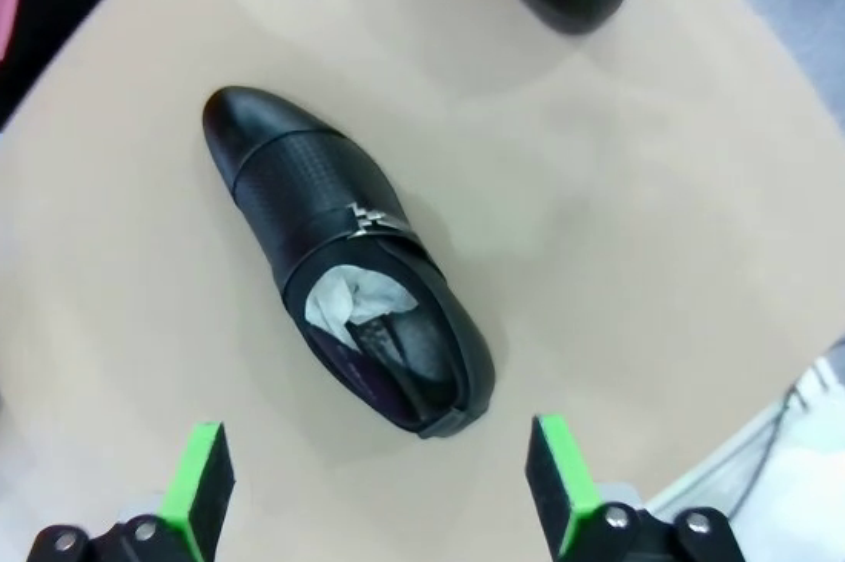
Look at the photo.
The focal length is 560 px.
Operator: Looking at the glossy black leather shoe at (318,203), how wide is it (cm)?
Robot: Around 7.9 cm across.
